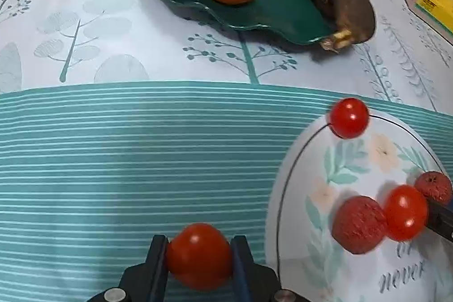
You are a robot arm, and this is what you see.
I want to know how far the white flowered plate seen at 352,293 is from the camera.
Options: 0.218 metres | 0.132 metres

0.132 metres

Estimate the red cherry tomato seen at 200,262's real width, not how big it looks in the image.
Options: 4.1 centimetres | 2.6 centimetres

2.6 centimetres

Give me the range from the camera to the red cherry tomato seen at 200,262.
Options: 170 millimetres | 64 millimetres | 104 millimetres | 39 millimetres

104 millimetres

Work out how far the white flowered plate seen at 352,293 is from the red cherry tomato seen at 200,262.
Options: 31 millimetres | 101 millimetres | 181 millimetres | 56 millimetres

101 millimetres

